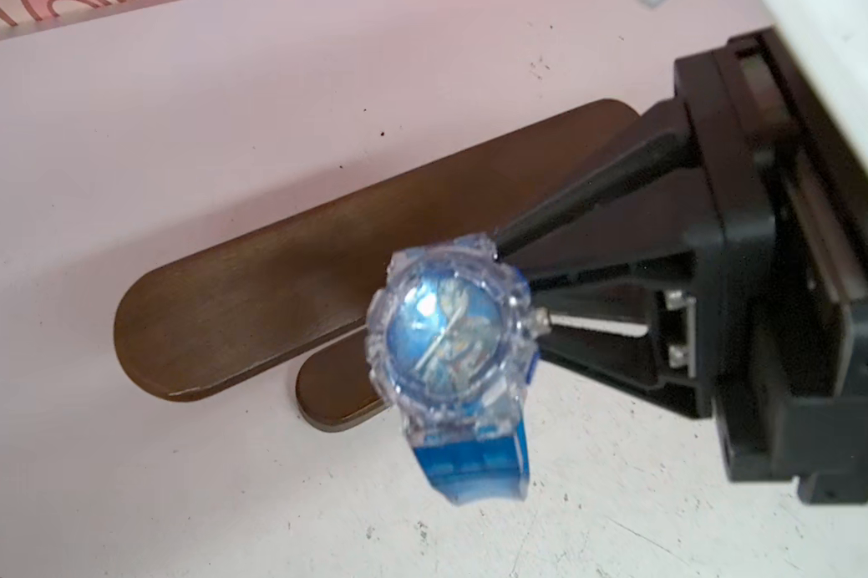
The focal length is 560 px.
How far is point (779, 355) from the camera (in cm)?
11.9
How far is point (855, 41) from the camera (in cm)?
9.2
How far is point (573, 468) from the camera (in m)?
0.35
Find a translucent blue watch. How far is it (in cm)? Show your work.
Pixel: (451, 320)
Opposite edges: (367, 357), (531, 376)
Apparent size = √((531 − 367)² + (376 − 357)²) = 165 px
True size ≈ 3.5 cm
Depth = focal length × true size / apparent size = 560 × 3.5 / 165 = 11.9 cm
